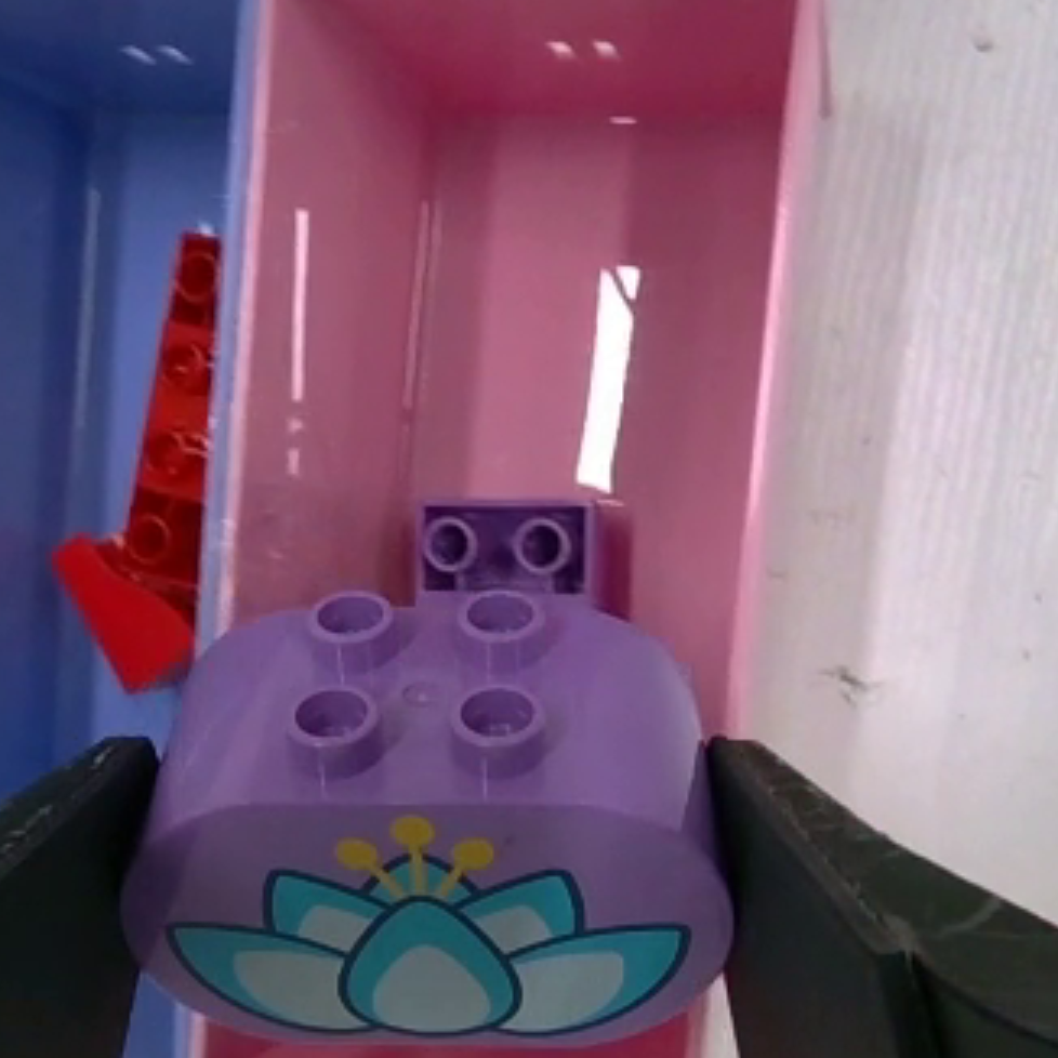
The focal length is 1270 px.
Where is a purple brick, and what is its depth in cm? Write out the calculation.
Position in the image: (426, 829)
Edge pixels: (150, 817), (709, 817)
Apparent size = 709 - 150 = 559 px
Physical size ~ 5.5 cm
Distance from the camera = focal length * physical size / apparent size = 1270 * 5.5 / 559 = 12.5 cm
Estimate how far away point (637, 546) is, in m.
0.228
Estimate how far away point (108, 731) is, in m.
0.261
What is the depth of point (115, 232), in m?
0.252
